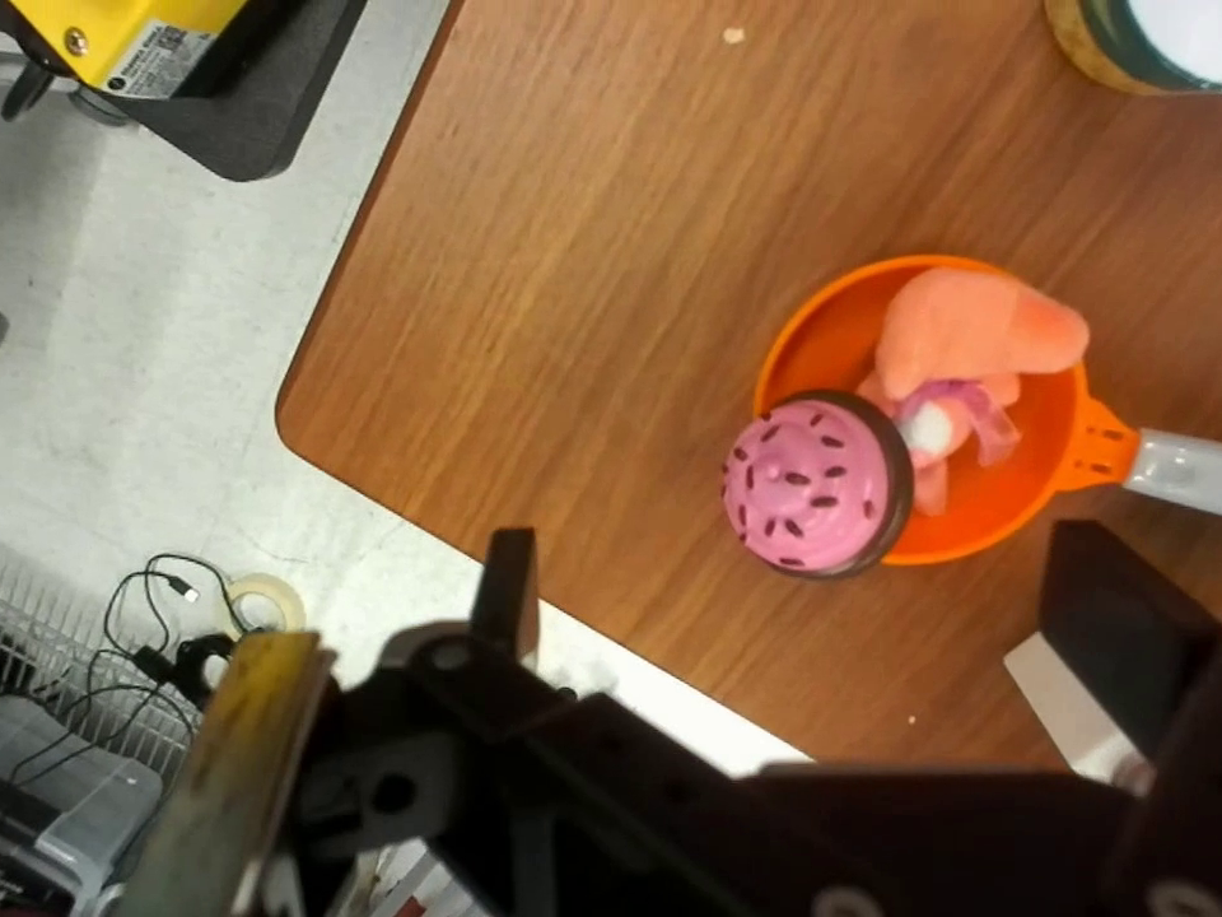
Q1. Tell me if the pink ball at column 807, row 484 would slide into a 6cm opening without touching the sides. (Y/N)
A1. Y.

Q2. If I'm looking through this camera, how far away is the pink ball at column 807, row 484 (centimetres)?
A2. Around 22cm.

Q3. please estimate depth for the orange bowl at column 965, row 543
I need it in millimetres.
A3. Around 269mm.

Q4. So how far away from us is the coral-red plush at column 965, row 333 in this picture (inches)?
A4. Around 9in.

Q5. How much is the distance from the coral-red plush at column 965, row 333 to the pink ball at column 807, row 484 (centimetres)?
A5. Around 6cm.

